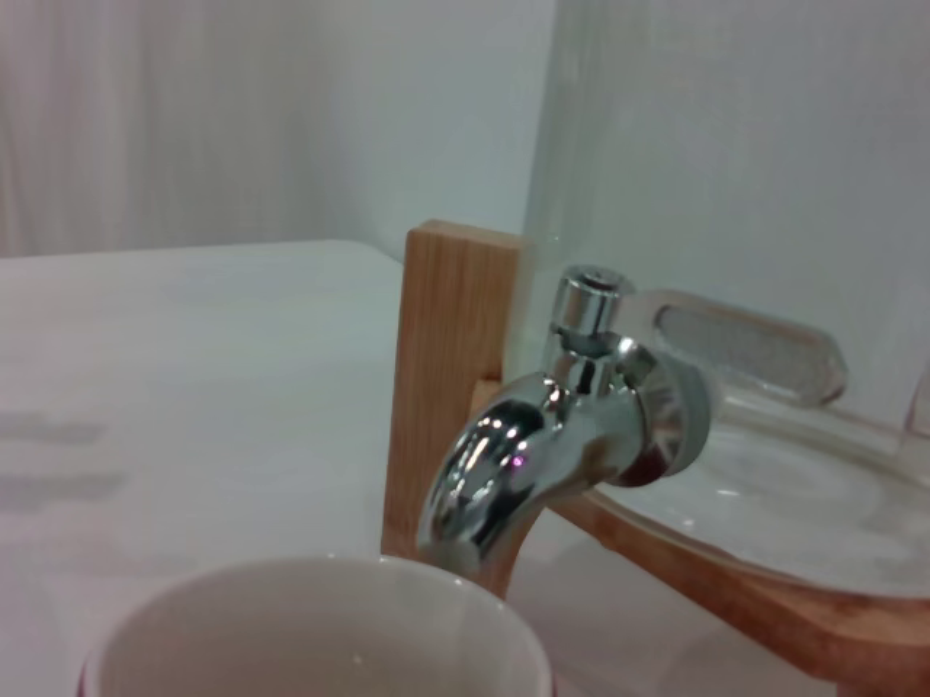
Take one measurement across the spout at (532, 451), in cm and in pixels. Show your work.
True span ≈ 4.8 cm
Endpoints: (421, 527), (623, 389)
Span in the image = √((623 - 421)² + (527 - 389)²) = 245 px
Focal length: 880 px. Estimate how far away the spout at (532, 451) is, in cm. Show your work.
Depth = focal length × true span / span in the image = 880 × 4.8 / 245 = 17.2 cm
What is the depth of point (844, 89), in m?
0.157
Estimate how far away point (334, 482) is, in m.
0.392
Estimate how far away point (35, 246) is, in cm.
123.9
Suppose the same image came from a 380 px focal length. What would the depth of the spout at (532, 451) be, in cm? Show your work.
Depth = focal length × true span / span in the image = 380 × 4.8 / 245 = 7.4 cm
